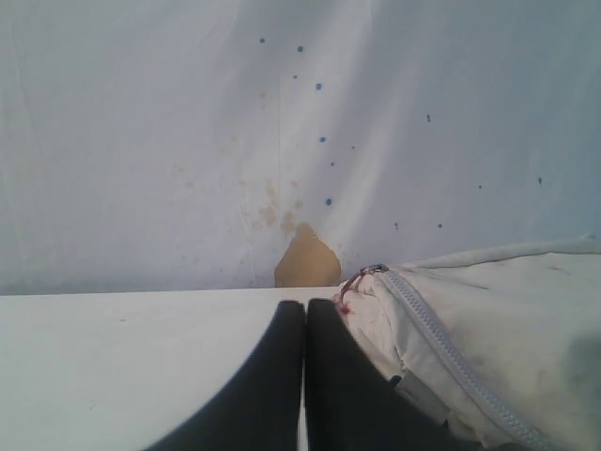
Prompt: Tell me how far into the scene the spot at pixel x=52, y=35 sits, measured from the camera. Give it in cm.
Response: 68.7

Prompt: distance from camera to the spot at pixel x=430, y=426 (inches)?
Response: 2.6

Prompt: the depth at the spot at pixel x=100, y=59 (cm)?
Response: 69.8

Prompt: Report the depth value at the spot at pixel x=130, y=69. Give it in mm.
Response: 703

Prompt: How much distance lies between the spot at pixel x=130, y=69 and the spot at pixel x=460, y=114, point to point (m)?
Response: 0.510

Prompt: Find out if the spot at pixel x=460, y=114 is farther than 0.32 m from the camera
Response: Yes.

